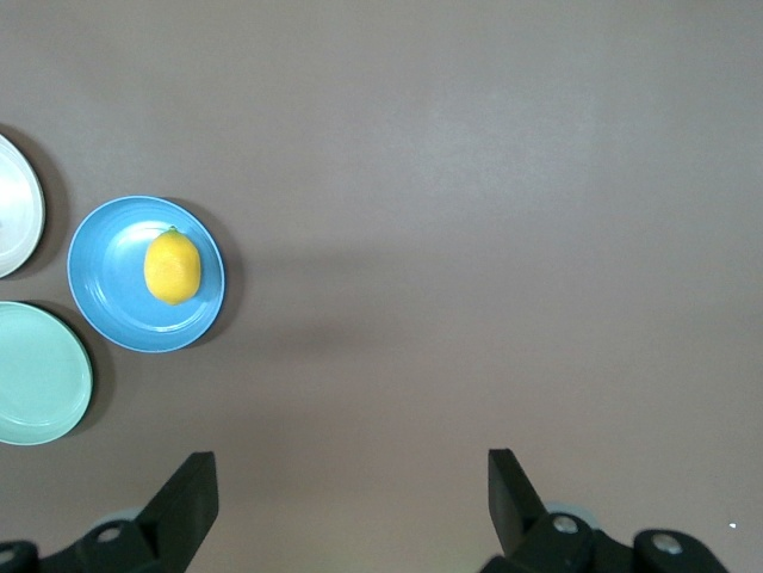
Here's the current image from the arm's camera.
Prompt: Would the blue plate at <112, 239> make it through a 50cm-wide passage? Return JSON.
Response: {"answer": true}

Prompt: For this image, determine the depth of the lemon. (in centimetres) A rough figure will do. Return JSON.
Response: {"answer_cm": 53}

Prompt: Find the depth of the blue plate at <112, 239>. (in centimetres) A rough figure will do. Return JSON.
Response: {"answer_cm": 60}

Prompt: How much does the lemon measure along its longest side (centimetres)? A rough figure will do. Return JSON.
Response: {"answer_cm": 9}

